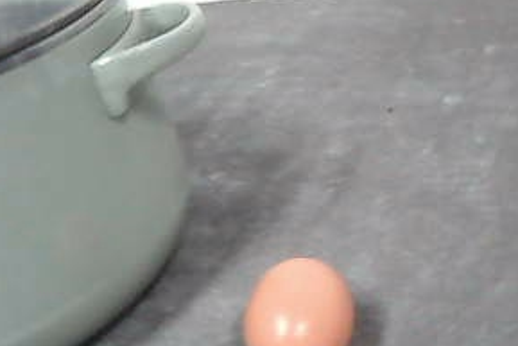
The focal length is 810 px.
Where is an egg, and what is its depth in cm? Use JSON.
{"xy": [300, 311], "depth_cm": 30.8}
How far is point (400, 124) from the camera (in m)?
0.504
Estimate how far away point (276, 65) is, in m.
0.632
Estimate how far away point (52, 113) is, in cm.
31.0
